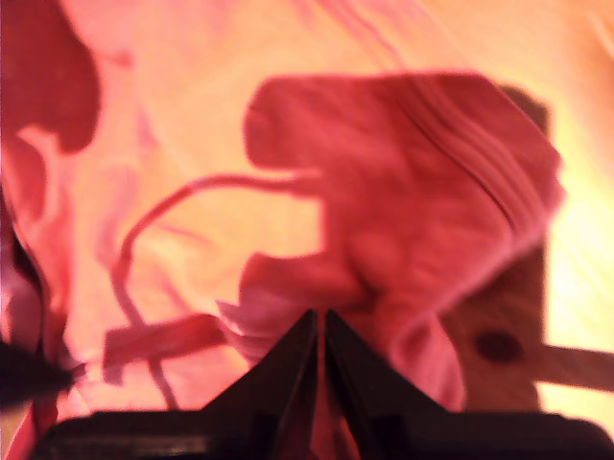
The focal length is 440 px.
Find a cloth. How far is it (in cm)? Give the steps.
Position in the image: (221, 172)
Edges: (15, 229), (544, 229)
Size in pixels = 544 - 15 = 529 px
Physical size: about 20.6 cm
Depth = focal length * physical size / size in pixels = 440 * 20.6 / 529 = 17.1 cm
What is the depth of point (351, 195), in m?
0.147
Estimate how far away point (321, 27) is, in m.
0.155
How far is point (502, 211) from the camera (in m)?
0.130
